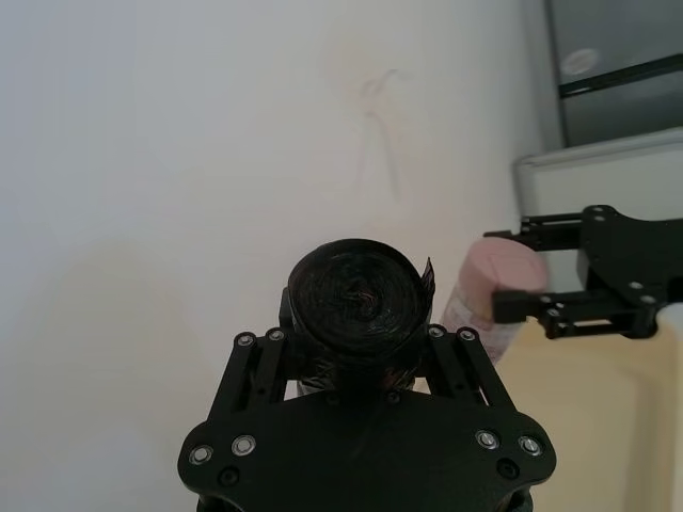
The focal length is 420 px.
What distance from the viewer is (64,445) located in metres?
0.23

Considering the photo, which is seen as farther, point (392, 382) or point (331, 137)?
point (331, 137)

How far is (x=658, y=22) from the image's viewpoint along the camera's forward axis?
29.84 inches

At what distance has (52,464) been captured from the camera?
23.0 cm

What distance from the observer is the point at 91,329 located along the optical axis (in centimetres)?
25.0

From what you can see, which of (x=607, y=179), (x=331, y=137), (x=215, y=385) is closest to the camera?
(x=215, y=385)

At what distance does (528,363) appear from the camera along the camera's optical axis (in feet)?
1.93

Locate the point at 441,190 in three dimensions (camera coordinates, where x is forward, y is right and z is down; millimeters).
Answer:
(579, 139, -93)

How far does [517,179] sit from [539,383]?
40.0cm

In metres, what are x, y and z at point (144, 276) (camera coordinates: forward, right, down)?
(0.276, -0.130, 0.013)

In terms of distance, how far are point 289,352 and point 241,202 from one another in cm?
21.4

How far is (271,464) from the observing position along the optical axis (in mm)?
104

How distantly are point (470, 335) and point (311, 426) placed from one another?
70 mm

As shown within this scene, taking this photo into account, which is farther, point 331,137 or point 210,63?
point 331,137

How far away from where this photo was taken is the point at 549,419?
0.51 m

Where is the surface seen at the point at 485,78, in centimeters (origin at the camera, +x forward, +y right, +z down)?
(68.9, 23.8, -29.6)

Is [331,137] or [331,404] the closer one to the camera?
[331,404]

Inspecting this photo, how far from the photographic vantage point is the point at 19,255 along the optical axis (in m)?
0.23

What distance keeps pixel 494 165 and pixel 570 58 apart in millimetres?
347

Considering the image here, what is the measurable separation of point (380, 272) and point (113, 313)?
198mm

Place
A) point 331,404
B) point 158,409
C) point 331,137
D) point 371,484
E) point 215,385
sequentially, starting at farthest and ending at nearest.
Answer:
point 331,137 → point 215,385 → point 158,409 → point 331,404 → point 371,484

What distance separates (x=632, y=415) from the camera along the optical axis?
458mm

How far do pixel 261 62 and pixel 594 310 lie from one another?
1.021 ft
